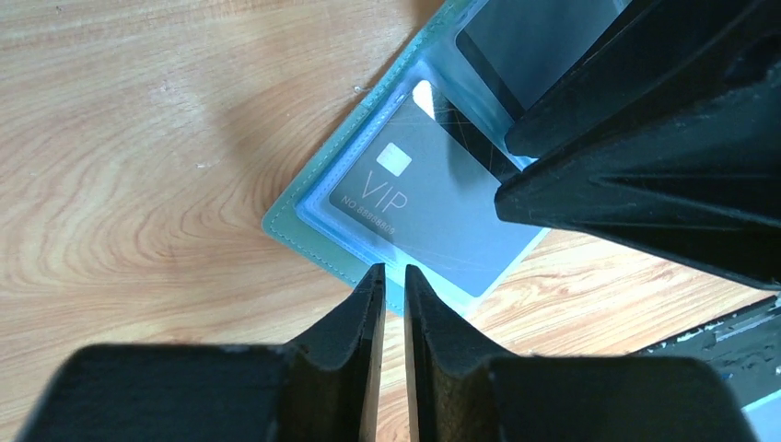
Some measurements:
1. how far left or right do the fingers have to go to be in line with the card holder at (x=386, y=202)
Give it in mm. No need to be exact.
left 3 mm
2. How far from the camera would you say the card holder at (x=386, y=202) is?
[a] 330 mm
[b] 150 mm
[c] 69 mm
[d] 725 mm
b
